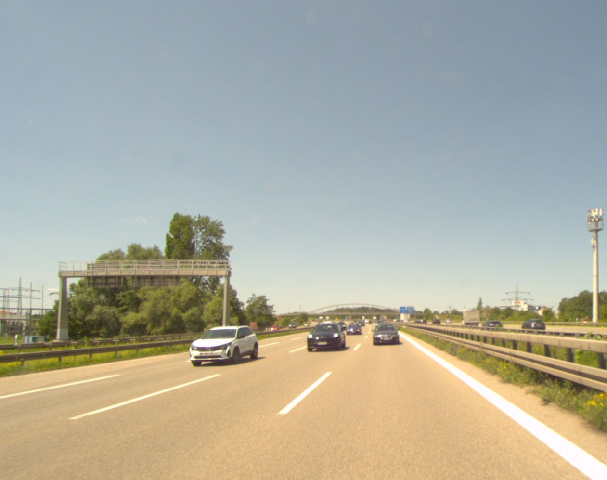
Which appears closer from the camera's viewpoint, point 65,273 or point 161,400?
point 161,400

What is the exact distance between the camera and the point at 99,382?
15513 mm

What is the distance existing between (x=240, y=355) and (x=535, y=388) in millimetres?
13383

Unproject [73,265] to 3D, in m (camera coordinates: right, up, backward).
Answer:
(-22.73, -3.24, -50.62)

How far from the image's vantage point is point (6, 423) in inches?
355

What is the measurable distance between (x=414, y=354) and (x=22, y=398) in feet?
47.9

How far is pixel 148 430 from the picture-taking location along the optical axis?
7.42 meters

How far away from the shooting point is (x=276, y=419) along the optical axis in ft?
25.0

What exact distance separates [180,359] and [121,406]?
14.8 meters

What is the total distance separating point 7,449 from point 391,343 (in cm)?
2369

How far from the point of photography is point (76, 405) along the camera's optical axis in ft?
35.0

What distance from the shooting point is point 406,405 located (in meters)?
8.03

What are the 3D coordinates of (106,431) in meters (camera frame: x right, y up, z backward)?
(-3.25, -3.24, -7.65)

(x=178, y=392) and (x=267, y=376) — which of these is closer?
(x=178, y=392)

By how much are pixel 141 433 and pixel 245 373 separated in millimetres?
8403

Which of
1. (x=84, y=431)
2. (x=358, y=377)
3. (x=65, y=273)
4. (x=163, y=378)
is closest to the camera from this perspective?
(x=84, y=431)

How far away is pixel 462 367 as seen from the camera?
44.0 ft

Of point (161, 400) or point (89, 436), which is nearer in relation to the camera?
point (89, 436)

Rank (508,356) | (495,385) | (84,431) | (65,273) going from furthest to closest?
(65,273)
(508,356)
(495,385)
(84,431)

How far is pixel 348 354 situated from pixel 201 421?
14.9 metres

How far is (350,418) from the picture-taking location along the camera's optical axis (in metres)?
7.24

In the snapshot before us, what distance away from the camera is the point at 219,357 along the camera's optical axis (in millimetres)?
18288

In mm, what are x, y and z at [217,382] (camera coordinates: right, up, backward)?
(-2549, -4376, -13638)
